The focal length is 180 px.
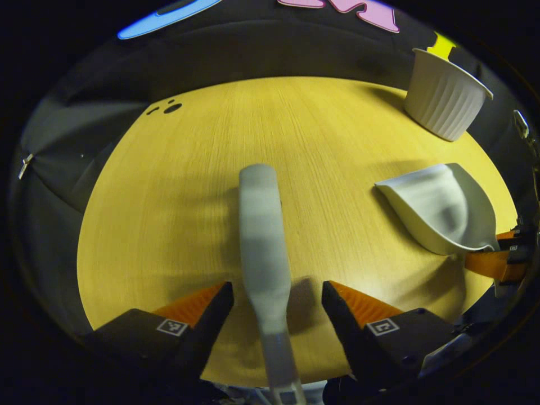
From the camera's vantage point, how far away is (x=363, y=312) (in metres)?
0.082

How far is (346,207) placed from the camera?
211mm

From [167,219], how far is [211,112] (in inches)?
11.55

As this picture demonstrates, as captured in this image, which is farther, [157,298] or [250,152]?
[250,152]

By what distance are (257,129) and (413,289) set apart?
0.373m

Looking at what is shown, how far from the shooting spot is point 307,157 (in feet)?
0.844

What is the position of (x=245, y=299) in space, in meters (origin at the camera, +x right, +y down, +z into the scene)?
(-0.026, 0.116, 0.163)

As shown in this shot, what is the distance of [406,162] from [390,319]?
0.298 meters

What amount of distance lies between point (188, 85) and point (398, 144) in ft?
2.069

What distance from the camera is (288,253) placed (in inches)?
7.38

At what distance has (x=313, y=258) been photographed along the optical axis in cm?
18.3

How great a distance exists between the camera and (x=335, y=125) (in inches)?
11.73

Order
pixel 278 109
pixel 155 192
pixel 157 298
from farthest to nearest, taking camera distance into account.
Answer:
pixel 278 109, pixel 155 192, pixel 157 298

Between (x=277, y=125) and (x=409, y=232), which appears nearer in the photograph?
(x=409, y=232)

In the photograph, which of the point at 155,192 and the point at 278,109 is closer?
the point at 155,192

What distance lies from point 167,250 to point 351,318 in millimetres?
215

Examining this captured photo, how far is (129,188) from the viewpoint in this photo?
0.255 m

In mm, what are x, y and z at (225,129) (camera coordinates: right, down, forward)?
(-85, -159, 310)

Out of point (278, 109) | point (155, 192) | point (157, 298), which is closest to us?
point (157, 298)

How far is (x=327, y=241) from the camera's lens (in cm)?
19.2

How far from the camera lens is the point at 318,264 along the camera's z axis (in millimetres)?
179

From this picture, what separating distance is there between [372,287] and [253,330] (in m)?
0.140

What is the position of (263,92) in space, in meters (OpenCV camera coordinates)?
(-0.018, -0.326, 0.389)
